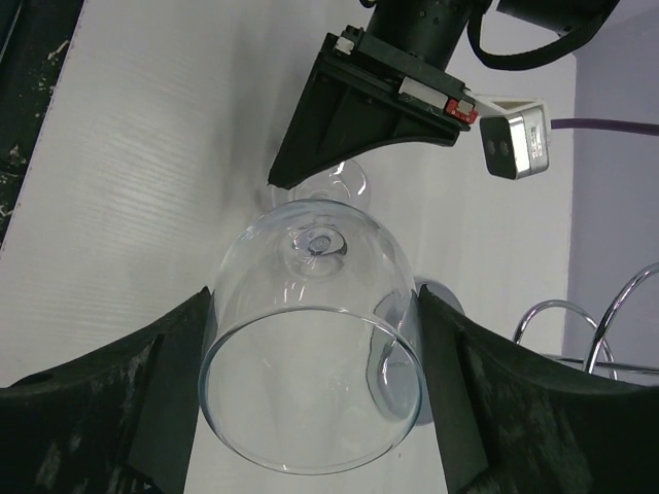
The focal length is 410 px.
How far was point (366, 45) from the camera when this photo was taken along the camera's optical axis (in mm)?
215

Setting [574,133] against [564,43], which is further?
[574,133]

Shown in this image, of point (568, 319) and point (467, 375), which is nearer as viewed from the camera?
point (467, 375)

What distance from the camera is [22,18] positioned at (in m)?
0.23

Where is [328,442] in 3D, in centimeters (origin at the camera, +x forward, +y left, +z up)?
(13.1, 0.1, -6.3)

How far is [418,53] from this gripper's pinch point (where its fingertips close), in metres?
0.17

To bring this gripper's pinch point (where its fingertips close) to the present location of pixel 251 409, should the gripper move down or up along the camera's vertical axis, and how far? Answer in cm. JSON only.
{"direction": "down", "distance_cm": 3.1}

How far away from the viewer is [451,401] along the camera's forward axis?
0.10 metres

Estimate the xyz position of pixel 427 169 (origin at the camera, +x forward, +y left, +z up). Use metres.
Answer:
(0.447, -0.106, 0.088)

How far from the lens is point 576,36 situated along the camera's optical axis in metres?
0.23

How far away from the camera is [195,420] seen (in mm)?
123

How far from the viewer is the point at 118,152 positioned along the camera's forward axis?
0.26m

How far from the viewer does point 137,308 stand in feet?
0.85

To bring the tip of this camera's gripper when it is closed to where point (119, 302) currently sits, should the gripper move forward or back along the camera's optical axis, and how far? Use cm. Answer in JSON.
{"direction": "forward", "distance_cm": 10.3}

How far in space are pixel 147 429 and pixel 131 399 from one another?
1.2 cm

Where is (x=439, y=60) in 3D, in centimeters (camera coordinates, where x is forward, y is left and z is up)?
(23.8, -6.3, 11.2)

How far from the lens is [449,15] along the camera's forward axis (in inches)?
8.95

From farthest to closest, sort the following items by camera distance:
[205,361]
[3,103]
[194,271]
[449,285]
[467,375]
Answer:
[449,285] → [194,271] → [3,103] → [205,361] → [467,375]

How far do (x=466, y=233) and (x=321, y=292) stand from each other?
1.316ft

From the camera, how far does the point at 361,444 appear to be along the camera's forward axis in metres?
0.13

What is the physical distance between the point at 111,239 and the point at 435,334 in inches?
8.49

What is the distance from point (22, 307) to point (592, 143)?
81.9 cm

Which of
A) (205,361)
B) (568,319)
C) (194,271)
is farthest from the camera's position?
(568,319)

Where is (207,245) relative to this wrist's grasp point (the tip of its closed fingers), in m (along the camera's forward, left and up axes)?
(0.140, 0.083, 0.022)

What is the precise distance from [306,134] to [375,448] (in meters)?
0.19
